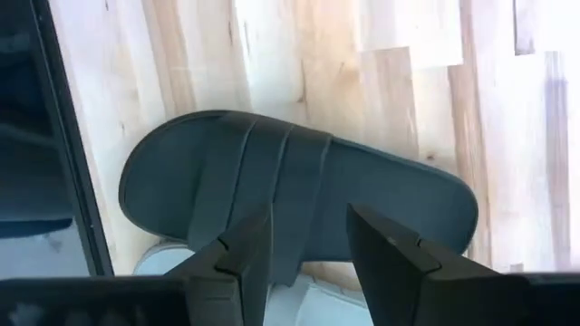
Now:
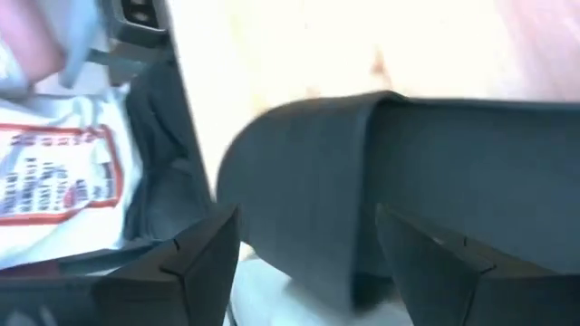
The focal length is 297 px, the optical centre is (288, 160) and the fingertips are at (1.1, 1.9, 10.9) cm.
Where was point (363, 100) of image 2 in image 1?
[317, 136]
